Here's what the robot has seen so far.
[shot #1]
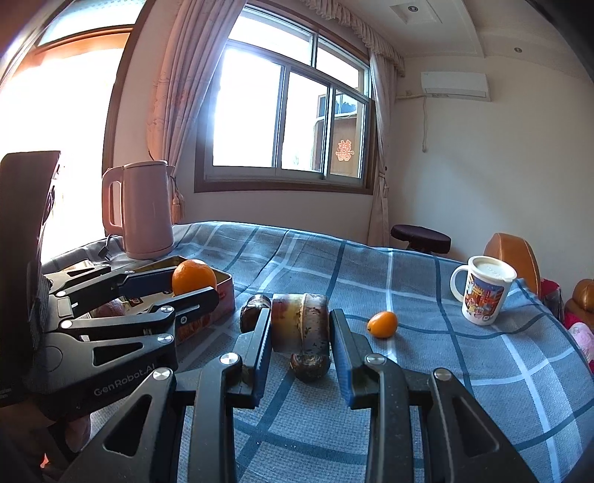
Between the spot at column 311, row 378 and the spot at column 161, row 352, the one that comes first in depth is the spot at column 161, row 352.
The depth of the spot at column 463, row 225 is 1.89 m.
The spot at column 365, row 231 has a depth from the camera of 2.45 m.
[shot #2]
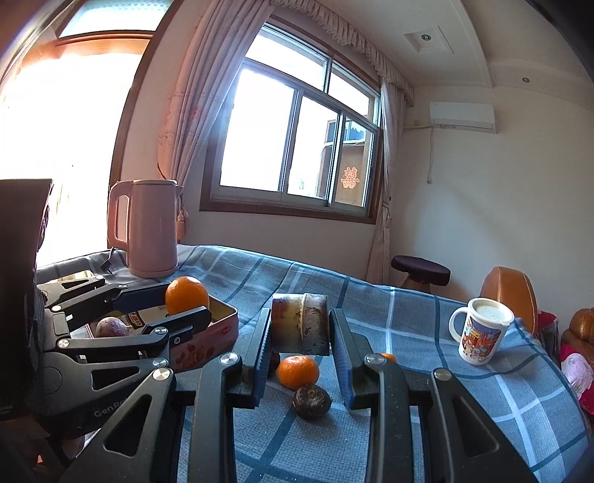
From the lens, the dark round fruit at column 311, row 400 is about 0.20 m away.
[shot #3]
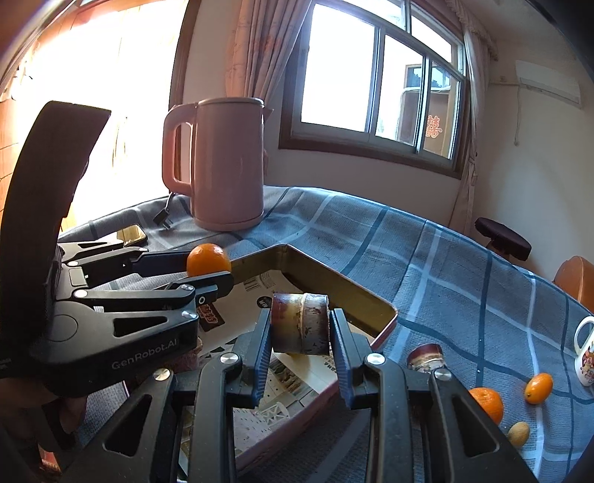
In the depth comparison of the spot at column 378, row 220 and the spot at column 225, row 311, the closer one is the spot at column 225, row 311.
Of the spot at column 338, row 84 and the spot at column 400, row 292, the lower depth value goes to the spot at column 400, row 292.
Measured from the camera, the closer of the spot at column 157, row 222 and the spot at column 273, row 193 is the spot at column 157, row 222.
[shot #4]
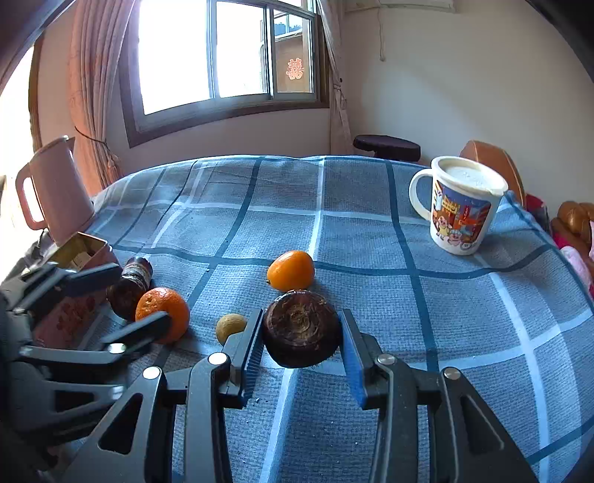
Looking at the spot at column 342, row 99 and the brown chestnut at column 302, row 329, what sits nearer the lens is the brown chestnut at column 302, row 329.
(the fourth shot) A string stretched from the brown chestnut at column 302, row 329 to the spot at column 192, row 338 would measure 0.11 m.
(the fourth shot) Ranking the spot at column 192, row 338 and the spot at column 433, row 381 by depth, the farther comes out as the spot at column 192, row 338.
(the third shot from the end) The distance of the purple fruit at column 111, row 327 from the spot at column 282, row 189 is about 1.53 m.
